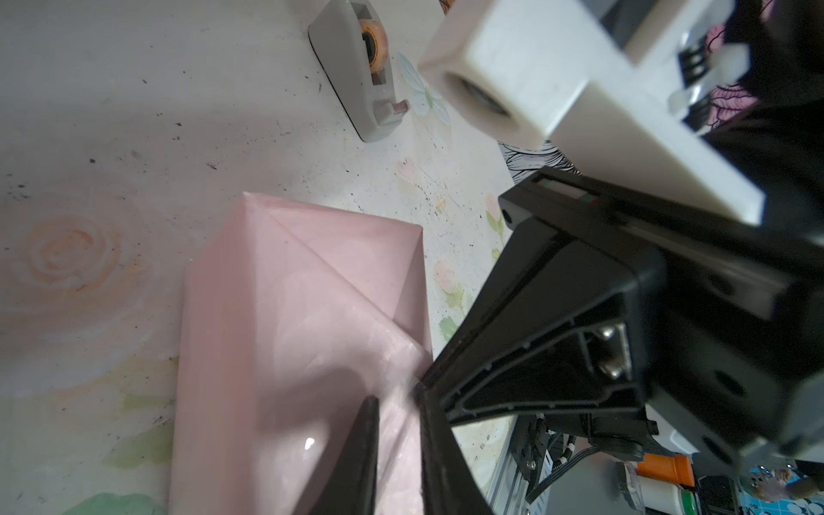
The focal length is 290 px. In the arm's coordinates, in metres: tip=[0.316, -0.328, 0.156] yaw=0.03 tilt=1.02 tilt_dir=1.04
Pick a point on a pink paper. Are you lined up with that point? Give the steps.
Pink paper: at (304, 333)
Going straight down, the gripper lands at: (384, 412)
Error right in the picture: about -0.029 m
Error up in the picture: about 0.024 m
Picture right, in the arm's axes = (cos(yaw), sin(yaw)) = (cos(0.03), sin(0.03)) = (1.000, 0.030)
Picture up, in the arm's axes = (-sin(yaw), cos(yaw)) = (-0.030, 1.000)
Move = error right * picture right + error up * picture up = -0.029 * (1.000, 0.030) + 0.024 * (-0.030, 1.000) = (-0.030, 0.023) m
Target = tip + move = (0.316, -0.328) + (-0.030, 0.023) = (0.286, -0.305) m
Distance to move = sqrt((-0.030)^2 + 0.023^2) = 0.038 m
Lined up (within 0.02 m)? 0.038 >= 0.02, so no
